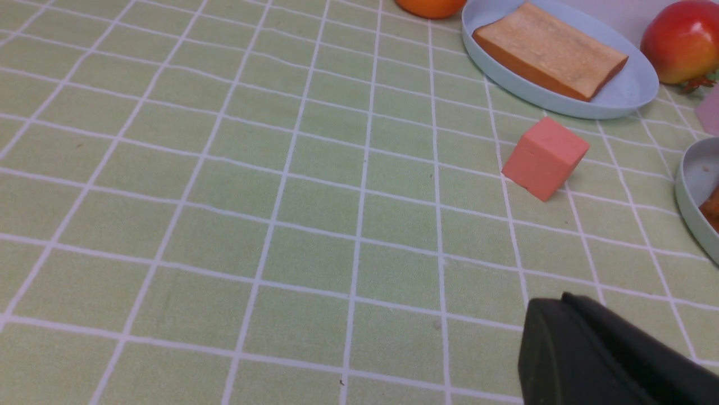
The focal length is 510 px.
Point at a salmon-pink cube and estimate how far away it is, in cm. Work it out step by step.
Location: (544, 158)
Endpoints: (524, 187), (565, 127)
Span in the image = √((565 − 524)² + (187 − 127)²) = 73 px
True span ≈ 4.6 cm
Depth = focal length × true span ÷ span in the image = 510 × 4.6 ÷ 73 = 32.1 cm
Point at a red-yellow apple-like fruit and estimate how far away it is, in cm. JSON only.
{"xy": [684, 41], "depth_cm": 45.4}
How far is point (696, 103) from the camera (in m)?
0.486
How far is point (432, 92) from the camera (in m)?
0.395
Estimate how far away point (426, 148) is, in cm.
34.5
